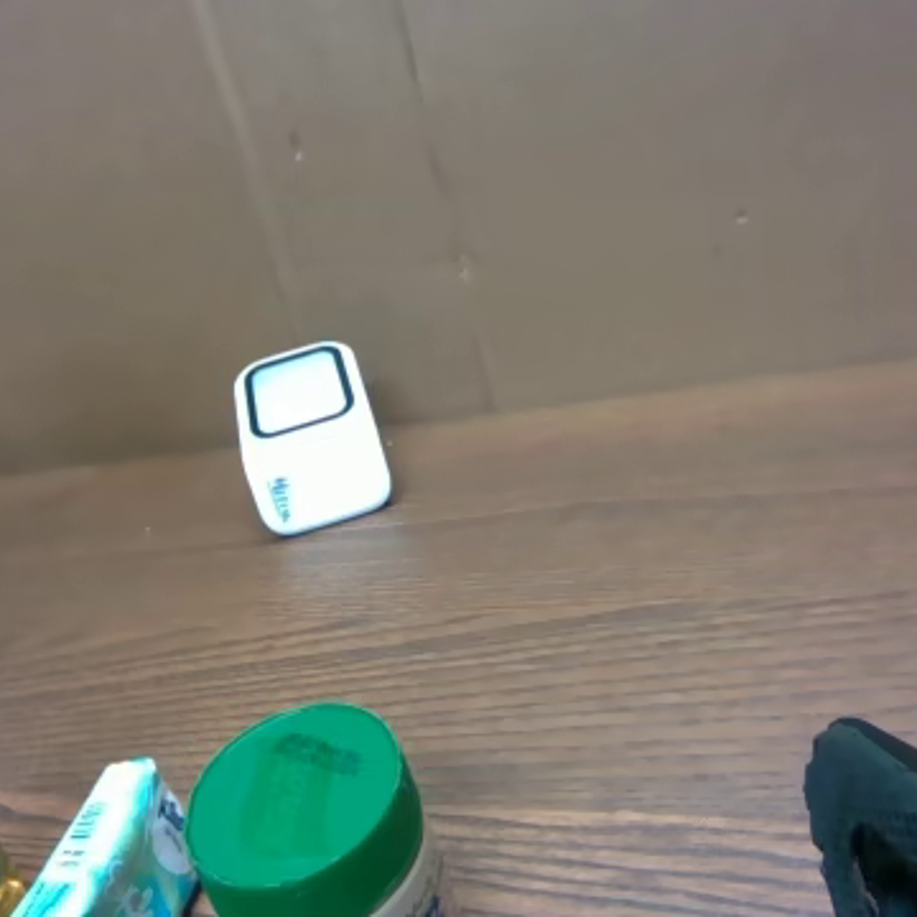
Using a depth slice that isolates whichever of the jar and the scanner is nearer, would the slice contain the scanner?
no

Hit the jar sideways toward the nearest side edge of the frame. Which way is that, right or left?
left

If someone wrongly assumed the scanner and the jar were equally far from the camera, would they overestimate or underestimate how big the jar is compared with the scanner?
overestimate

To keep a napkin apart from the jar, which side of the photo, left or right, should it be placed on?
right

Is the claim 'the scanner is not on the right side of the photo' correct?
yes

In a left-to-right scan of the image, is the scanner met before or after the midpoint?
before

